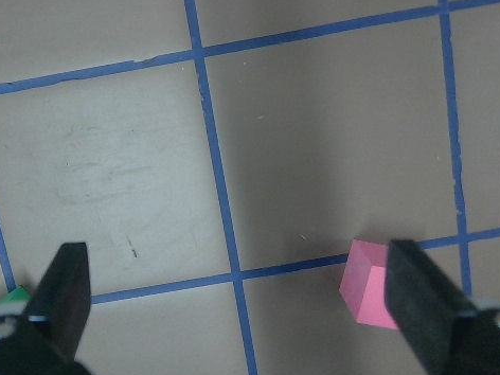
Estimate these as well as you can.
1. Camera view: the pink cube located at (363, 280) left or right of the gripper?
right
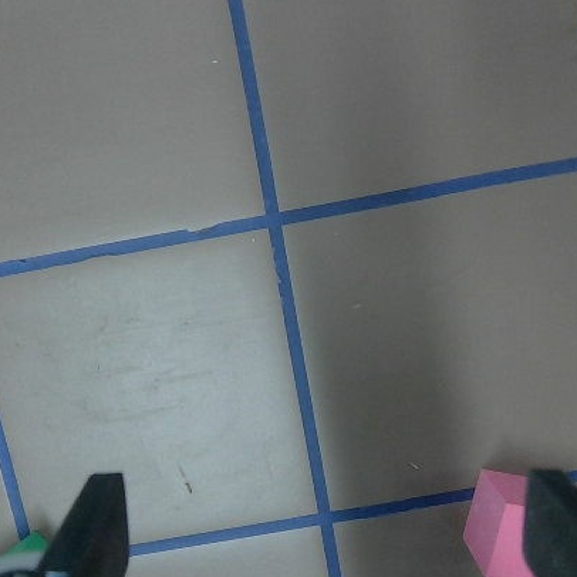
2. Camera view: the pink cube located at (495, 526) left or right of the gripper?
right
